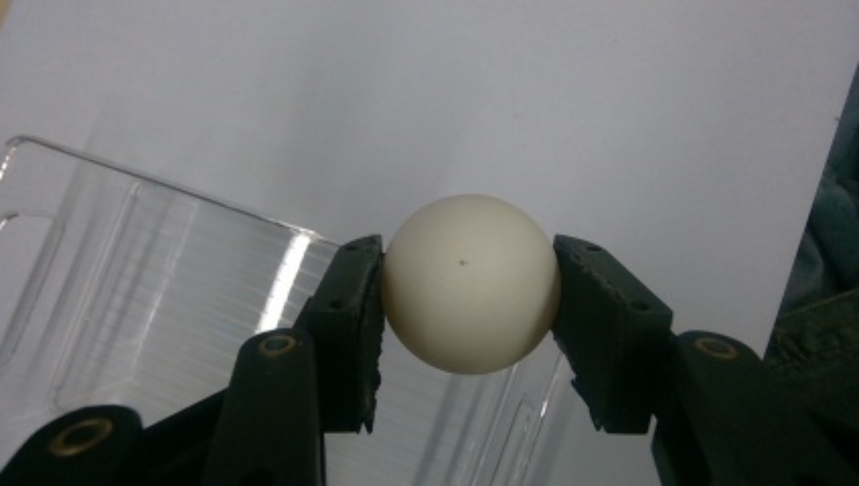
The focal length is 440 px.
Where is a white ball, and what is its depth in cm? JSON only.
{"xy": [469, 270], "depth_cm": 7.4}
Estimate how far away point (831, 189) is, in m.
0.34
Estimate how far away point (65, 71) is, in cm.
27.5
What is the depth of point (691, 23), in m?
0.25
